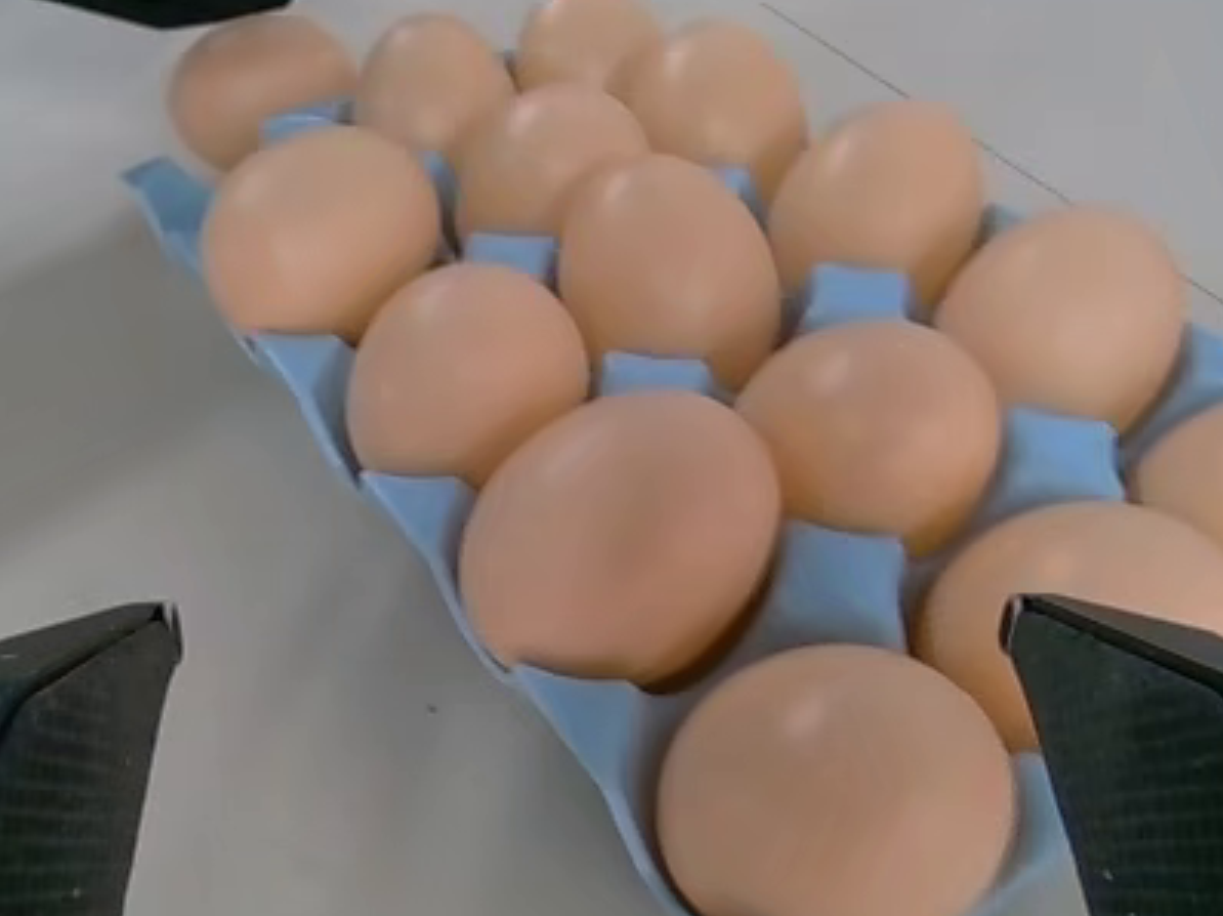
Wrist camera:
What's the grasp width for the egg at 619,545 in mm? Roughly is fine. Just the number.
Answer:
46
